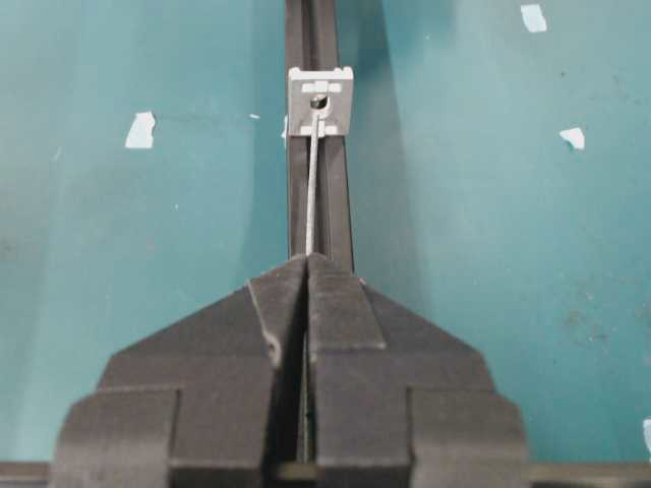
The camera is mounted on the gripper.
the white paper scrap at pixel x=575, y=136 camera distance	27.6 centimetres
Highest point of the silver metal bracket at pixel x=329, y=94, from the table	6.4 centimetres
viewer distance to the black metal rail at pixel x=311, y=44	25.0 centimetres
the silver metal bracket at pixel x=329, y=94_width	2.0 centimetres
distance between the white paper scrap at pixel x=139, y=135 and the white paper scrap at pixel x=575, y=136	18.0 centimetres
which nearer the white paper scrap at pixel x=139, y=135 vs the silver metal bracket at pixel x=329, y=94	The silver metal bracket
